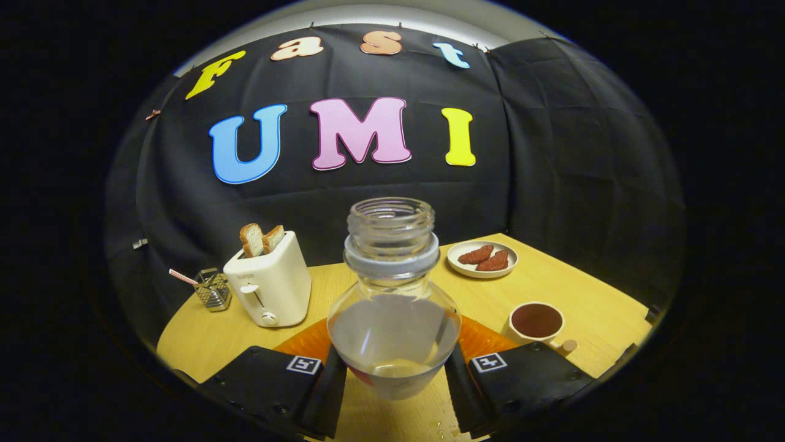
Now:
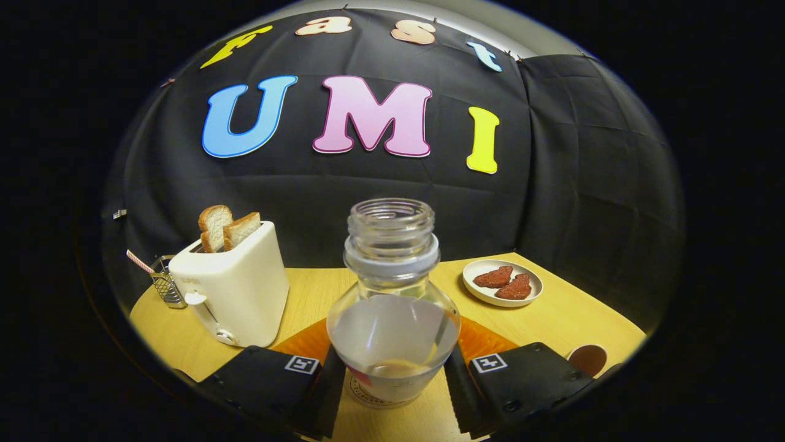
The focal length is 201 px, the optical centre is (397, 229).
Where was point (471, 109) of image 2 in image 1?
[444, 111]
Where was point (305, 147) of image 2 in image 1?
[306, 167]
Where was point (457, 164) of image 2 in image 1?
[437, 162]
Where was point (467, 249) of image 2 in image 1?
[457, 234]
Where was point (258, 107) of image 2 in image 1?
[258, 136]
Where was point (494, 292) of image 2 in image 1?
[475, 267]
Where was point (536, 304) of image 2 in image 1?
[513, 275]
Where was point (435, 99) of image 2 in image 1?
[410, 107]
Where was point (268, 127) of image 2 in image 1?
[272, 154]
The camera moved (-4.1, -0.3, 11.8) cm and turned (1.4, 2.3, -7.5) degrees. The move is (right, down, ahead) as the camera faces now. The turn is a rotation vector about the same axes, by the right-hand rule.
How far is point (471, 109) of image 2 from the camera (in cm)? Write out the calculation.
Same point in image 1: (444, 111)
Lens distortion: too large to triangulate
Depth ≈ 60.0 cm
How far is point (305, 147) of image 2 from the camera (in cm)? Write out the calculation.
Same point in image 1: (306, 167)
Lens distortion: too large to triangulate
Depth ≈ 47.3 cm
